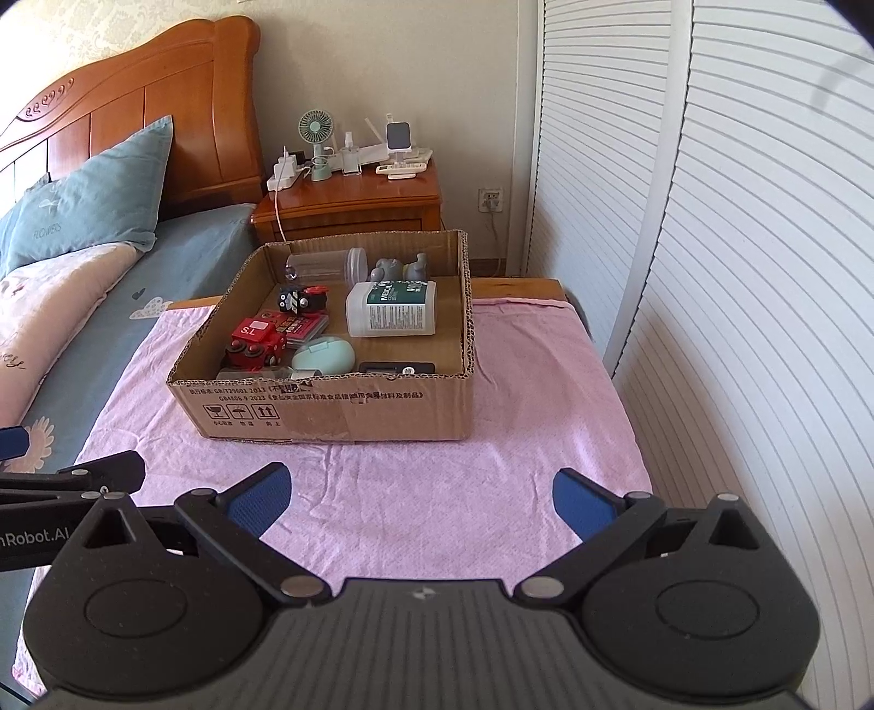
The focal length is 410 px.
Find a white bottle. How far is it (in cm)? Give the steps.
Pixel: (394, 307)
Endpoints: (345, 310), (435, 307)
Span in pixels = √((435 - 345)² + (310 - 307)²) = 90 px
Actual span ≈ 8.4 cm
Depth = focal length × actual span / span in pixels = 410 × 8.4 / 90 = 38.3 cm
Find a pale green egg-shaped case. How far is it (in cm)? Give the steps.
Pixel: (322, 354)
Endpoints: (294, 355), (354, 355)
Span in pixels = 354 - 294 = 60 px
Actual span ≈ 5.6 cm
Depth = focal length × actual span / span in pixels = 410 × 5.6 / 60 = 38.3 cm
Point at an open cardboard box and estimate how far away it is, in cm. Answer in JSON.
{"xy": [332, 407], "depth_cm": 30.2}
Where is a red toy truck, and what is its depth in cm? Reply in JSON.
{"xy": [253, 343], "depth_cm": 35.3}
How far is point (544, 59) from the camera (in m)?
0.887
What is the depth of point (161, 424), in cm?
35.6
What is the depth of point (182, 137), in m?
0.886
